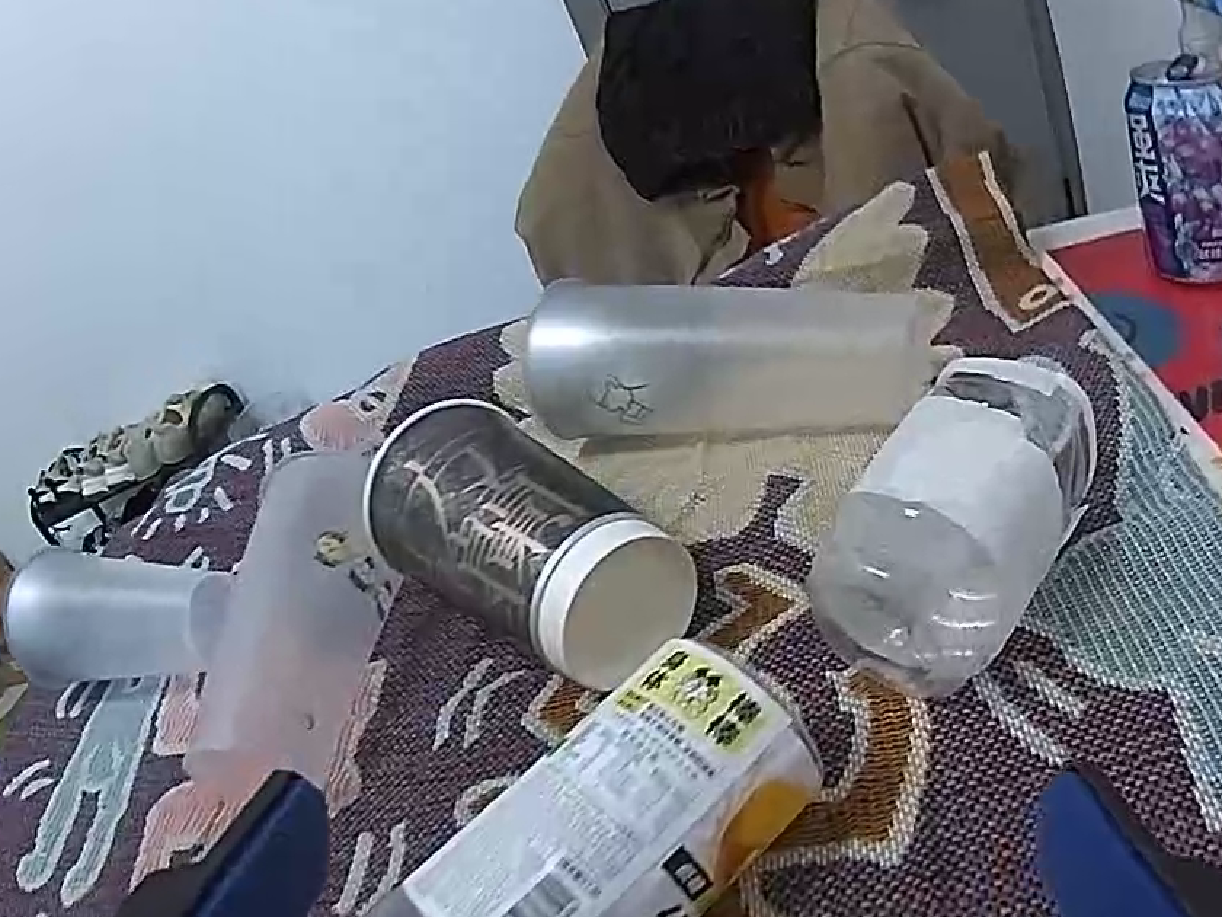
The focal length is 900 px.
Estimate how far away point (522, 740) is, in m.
0.329
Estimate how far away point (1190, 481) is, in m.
0.295
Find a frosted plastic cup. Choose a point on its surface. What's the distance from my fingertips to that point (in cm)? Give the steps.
Where the fingertips would meet: at (687, 762), depth ≈ 12.9 cm
Frosted plastic cup: at (619, 361), depth ≈ 42.8 cm
Forward = object depth − fingertip depth = 42.8 − 12.9 = 29.9 cm
Right of the fingertips ≈ -3.1 cm
Down from the fingertips ≈ -11.1 cm
Straight-line distance = √(forward² + right² + down²) = √(29.9² + (-3.1)² + (-11.1)²) = 32.0 cm
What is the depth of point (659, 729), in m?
0.226
